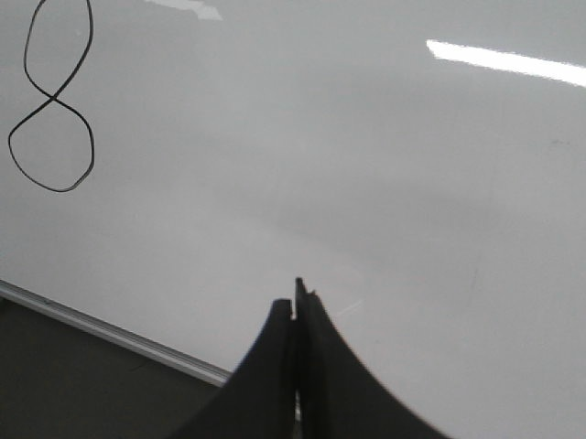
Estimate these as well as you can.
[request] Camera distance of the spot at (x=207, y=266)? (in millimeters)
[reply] 372 millimeters
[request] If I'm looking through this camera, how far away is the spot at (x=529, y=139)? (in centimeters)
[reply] 26.8 centimeters
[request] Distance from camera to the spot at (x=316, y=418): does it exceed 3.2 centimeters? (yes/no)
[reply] Yes
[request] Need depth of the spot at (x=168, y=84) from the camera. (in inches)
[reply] 13.3 inches
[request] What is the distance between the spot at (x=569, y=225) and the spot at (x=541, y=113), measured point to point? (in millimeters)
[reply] 70 millimeters
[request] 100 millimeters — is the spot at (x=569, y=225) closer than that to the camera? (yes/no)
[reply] No
